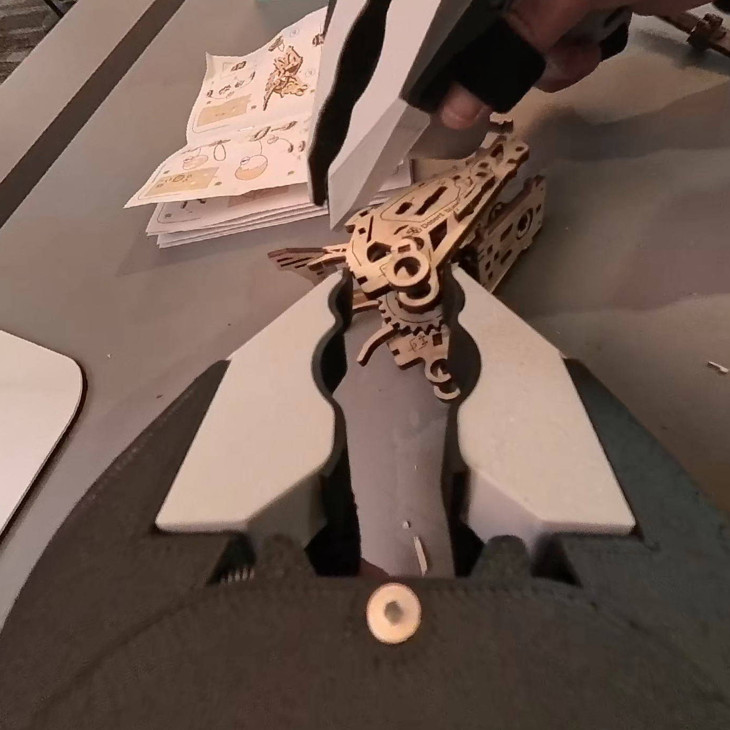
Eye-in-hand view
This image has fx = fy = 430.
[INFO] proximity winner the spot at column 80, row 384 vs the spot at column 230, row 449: The spot at column 230, row 449.
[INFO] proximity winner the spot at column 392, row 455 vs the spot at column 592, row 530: The spot at column 592, row 530.
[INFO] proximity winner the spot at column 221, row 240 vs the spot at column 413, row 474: The spot at column 413, row 474.
